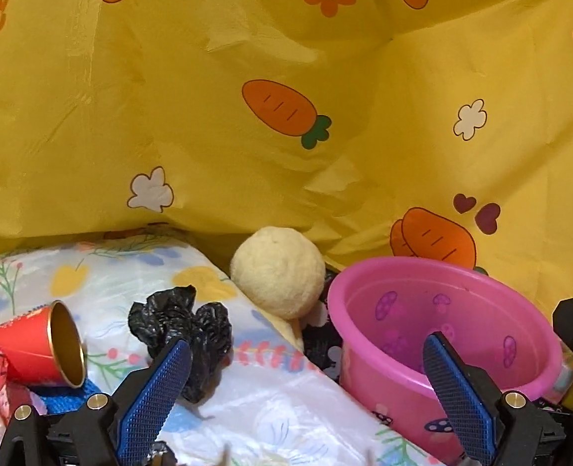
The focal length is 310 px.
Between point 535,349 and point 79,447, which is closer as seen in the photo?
point 79,447

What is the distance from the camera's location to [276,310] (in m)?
0.41

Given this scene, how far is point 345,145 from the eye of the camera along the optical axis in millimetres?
540

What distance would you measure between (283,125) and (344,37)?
0.19m

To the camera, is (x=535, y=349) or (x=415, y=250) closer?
(x=535, y=349)

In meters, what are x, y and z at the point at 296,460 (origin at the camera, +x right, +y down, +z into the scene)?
(0.005, 0.161, 0.172)

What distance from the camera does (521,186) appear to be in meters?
0.34

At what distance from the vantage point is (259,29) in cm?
39.8

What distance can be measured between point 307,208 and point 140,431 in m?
0.53

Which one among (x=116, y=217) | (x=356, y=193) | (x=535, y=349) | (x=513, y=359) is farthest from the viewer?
(x=356, y=193)

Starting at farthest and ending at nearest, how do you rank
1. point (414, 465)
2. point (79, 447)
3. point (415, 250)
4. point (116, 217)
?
point (415, 250)
point (116, 217)
point (414, 465)
point (79, 447)

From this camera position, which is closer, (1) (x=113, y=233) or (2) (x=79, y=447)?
(2) (x=79, y=447)

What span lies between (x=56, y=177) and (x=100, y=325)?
0.19 m

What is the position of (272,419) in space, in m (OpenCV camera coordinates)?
(-0.013, 0.144, 0.205)

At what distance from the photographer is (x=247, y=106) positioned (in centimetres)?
45.8

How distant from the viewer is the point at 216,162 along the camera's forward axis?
0.44 meters

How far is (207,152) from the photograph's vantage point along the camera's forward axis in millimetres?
424

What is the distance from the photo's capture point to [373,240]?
53.9cm

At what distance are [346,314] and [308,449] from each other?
11.2cm

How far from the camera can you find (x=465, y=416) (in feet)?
0.21

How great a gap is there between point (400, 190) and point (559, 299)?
0.33m

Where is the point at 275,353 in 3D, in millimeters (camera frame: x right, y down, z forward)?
(-12, 113, 272)

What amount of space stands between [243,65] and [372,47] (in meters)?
0.23
